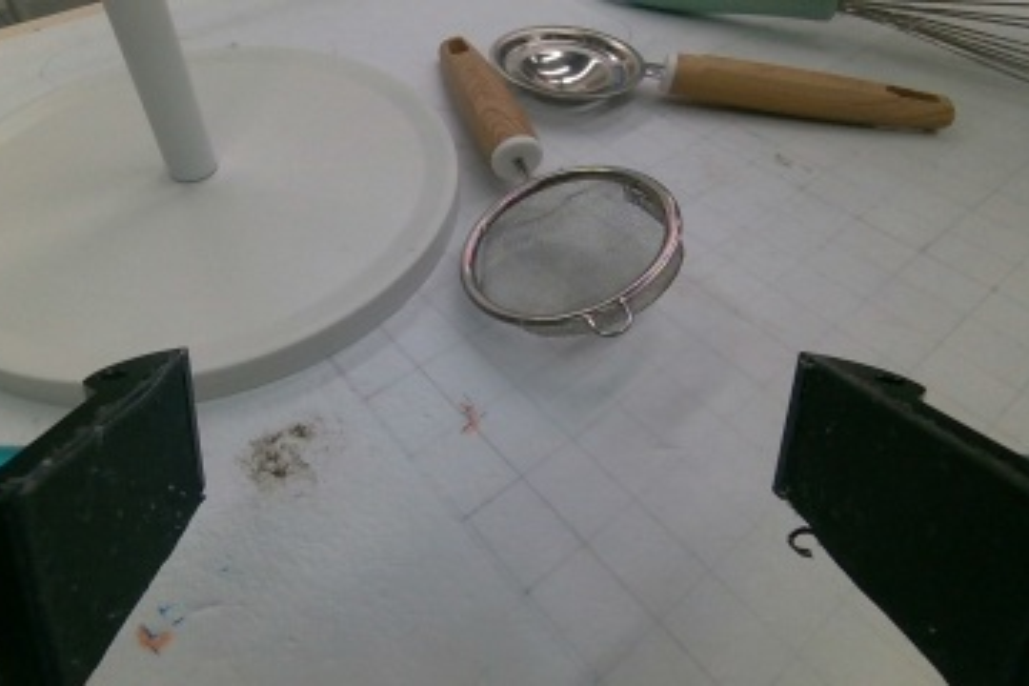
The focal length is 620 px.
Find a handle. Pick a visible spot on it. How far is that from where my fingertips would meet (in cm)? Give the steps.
Where the fingertips would meet: at (483, 376), depth ≈ 11.2 cm
Handle: at (495, 118), depth ≈ 24.3 cm
Ahead = object depth − fingertip depth = 24.3 − 11.2 = 13.1 cm
Right of the fingertips ≈ 1.7 cm
Down from the fingertips ≈ -9.4 cm
Straight-line distance = √(ahead² + right² + down²) = √(13.1² + 1.7² + (-9.4)²) = 16.2 cm
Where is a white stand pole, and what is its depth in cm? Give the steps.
Location: (155, 32)
Opposite edges: (141, 95), (186, 77)
Apparent size = √((186 − 141)² + (95 − 77)²) = 48 px
True size ≈ 1.6 cm
Depth = focal length × true size / apparent size = 620 × 1.6 / 48 = 20.7 cm
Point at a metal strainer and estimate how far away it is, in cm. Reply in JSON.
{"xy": [575, 247], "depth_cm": 22.8}
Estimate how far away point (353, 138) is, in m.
0.258
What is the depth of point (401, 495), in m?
0.165
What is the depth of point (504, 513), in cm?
16.2
